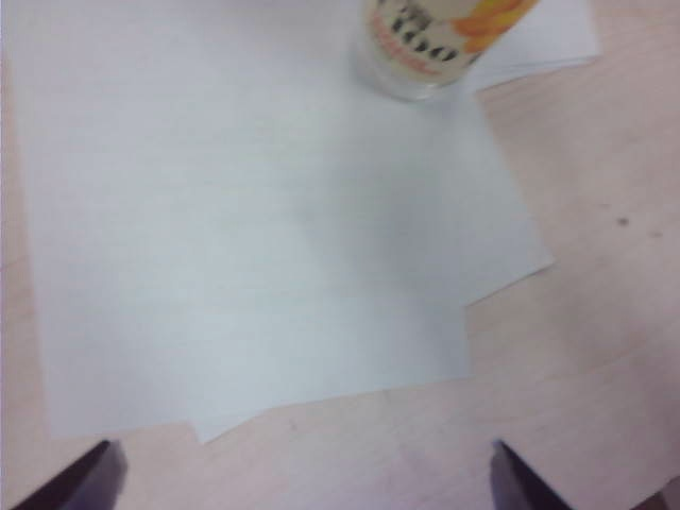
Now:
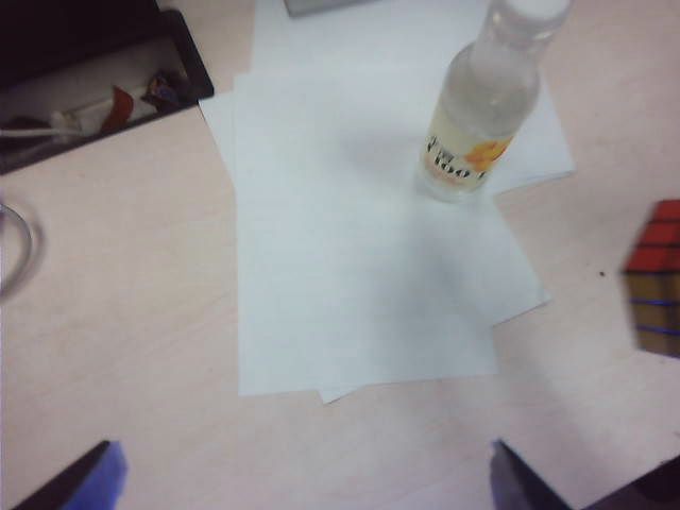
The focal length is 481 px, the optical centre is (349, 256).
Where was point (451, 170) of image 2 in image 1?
[422, 46]
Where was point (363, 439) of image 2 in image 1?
[266, 491]
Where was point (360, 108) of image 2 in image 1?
out of view
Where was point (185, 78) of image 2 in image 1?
out of view
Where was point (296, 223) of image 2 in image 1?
[140, 133]
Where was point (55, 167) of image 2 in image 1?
out of view
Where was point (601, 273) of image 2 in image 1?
[623, 220]
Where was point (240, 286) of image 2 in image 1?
[37, 251]
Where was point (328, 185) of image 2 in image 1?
[198, 62]
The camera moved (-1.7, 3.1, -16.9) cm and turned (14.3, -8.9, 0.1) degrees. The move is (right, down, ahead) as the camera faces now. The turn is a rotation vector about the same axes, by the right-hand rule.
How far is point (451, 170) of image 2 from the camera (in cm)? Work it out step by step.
Same point in image 1: (422, 46)
Lens distortion: small
Without the rotation = (422, 46) rotated by (-14.3, 8.9, -0.1) degrees = (493, 173)
Parallax in x = 493 - 451 = 42 px
Pixels from centre = 493 - 349 = 144 px
Depth = (focal length · move right - pixels from centre · move ahead) / parallax = (481 · (-1.7) - 144 · (-16.9)) / 42 = (-817.7 - (-2433.6)) / 42 = 1615.9 / 42 = 38.5 cm
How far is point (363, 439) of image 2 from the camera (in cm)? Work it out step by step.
Same point in image 1: (266, 491)
Lens distortion: small
Without the rotation = (266, 491) rotated by (-14.3, 8.9, -0.1) degrees = (335, 659)
Parallax in y = 659 - 439 = 220 px
Pixels from centre = 659 - 256 = 403 px
Depth = (focal length · move down - pixels from centre · move ahead) / parallax = (481 · 3.1 - 403 · (-16.9)) / 220 = (1491.1 - (-6810.7)) / 220 = 8301.8 / 220 = 37.7 cm
